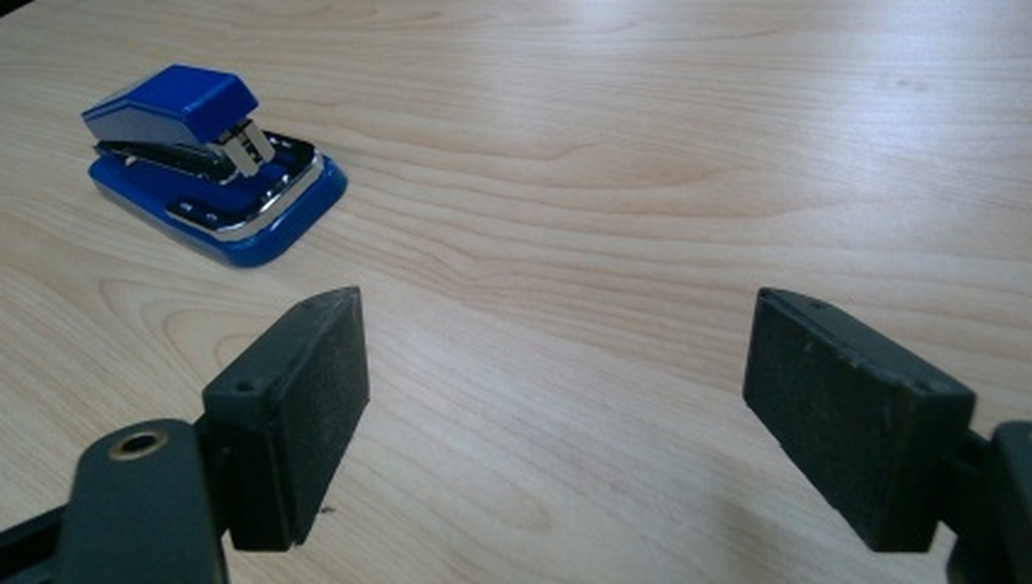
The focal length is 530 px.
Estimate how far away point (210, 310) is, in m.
0.188
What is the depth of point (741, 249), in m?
0.160
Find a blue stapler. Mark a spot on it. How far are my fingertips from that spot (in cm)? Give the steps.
Where the fingertips would meet: pixel (556, 322), depth ~ 11.2 cm
Blue stapler: pixel (225, 181), depth ~ 20.5 cm
Forward = object depth - fingertip depth = 20.5 - 11.2 = 9.3 cm
Right of the fingertips ~ -12.2 cm
Down from the fingertips ~ -5.0 cm
Total distance = sqrt(forward**2 + right**2 + down**2) = sqrt(9.3**2 + (-12.2)**2 + (-5.0)**2) = 16.1 cm
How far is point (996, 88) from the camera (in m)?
0.182
